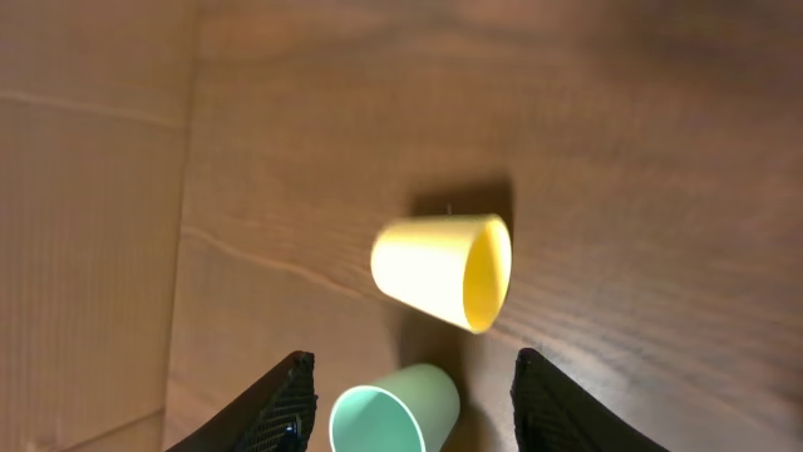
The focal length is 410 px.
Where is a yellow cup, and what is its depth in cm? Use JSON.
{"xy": [442, 258], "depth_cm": 26.2}
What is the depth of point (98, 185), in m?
0.44
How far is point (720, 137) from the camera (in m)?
0.25
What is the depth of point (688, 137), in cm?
25.4
